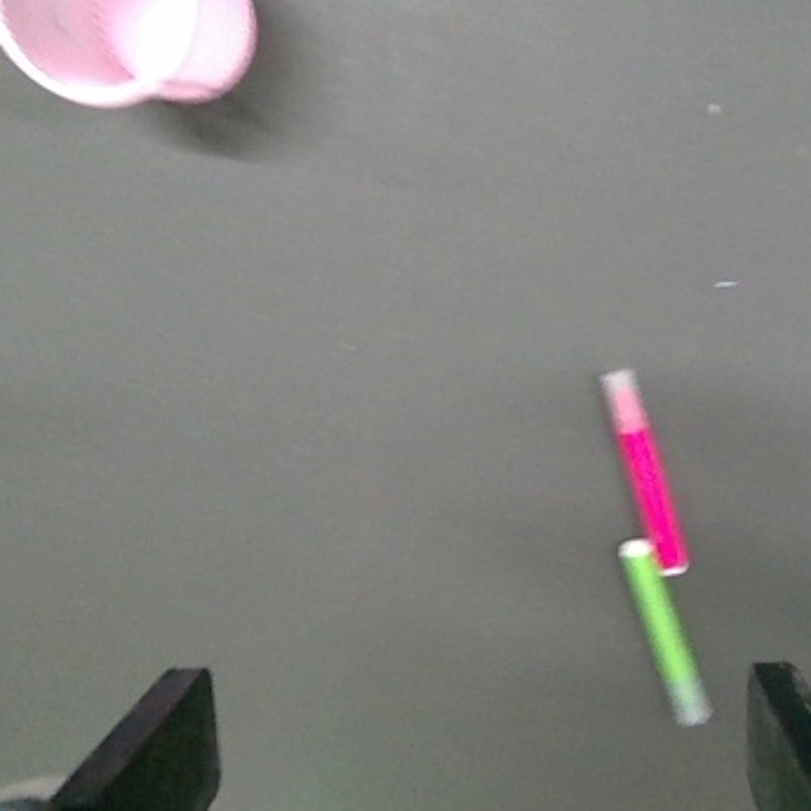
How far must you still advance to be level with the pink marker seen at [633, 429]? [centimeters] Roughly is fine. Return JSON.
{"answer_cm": 37}

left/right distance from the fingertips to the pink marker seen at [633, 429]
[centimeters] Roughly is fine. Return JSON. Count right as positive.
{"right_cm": 6}

